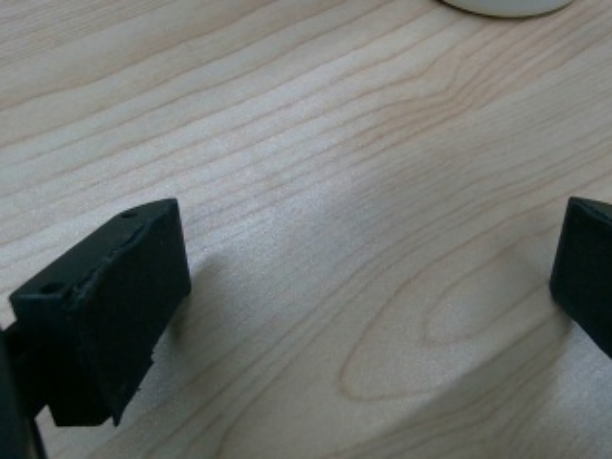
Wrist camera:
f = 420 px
The point at (362,129) is how far from the camera? Use a full sentence.
The depth of the point at (362,129) is 116 millimeters.
how far between the point at (350,207) and the point at (538,27)
Use a full sentence.
The 3D distance between the point at (350,207) and the point at (538,27) comes to 89 millimeters.
What distance is there between the point at (243,287) and the point at (220,39)? Use a full sentence.
The segment joining the point at (243,287) and the point at (220,39) has a length of 80 millimeters.
Quick sanity check: the point at (538,27) more than 300 millimeters out from the camera?
no
